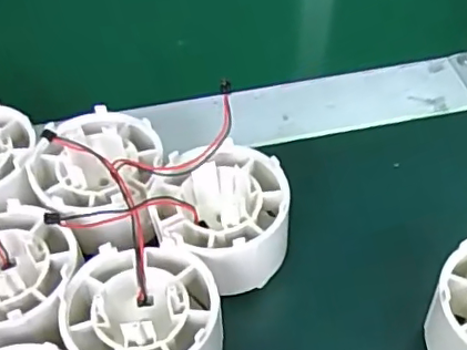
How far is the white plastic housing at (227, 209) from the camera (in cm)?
24.4
